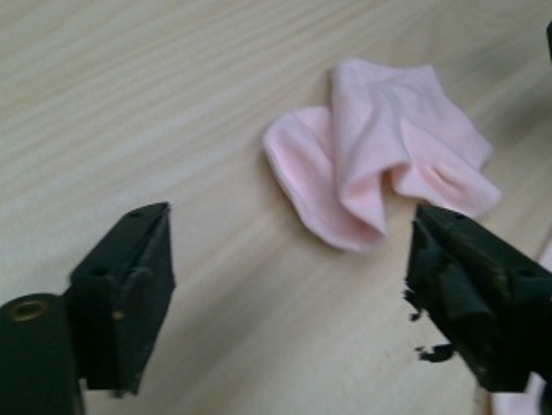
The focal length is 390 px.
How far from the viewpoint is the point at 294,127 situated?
0.570 feet

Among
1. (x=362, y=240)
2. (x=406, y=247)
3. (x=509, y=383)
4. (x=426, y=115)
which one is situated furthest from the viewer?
(x=426, y=115)

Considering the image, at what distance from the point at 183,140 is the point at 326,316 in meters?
0.094

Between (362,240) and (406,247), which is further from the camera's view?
(406,247)

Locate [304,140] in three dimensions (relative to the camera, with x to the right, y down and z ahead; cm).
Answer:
(1.2, -2.9, 17.1)

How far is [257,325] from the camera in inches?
5.76

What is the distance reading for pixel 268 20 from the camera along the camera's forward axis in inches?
8.38

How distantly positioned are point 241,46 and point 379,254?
0.123 meters

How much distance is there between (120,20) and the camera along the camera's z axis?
186mm

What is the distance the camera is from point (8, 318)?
6.2cm

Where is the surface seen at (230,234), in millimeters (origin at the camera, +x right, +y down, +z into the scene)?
(-18, 11, 158)

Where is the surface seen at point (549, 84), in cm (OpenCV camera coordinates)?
(17.3, -7.8, 25.6)

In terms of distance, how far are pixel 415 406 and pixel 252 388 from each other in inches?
2.50

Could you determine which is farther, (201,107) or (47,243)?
(201,107)

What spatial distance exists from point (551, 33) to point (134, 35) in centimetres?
20.1

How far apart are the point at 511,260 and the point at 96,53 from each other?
0.180m

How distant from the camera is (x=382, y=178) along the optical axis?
0.618 ft

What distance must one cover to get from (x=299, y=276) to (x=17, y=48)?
156mm

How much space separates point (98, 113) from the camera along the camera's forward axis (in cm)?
16.3

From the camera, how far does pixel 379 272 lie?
0.553 ft

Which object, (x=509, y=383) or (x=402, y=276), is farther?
(x=402, y=276)

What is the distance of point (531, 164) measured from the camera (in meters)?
0.221

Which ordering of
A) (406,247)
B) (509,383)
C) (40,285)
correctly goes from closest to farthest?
(509,383)
(40,285)
(406,247)
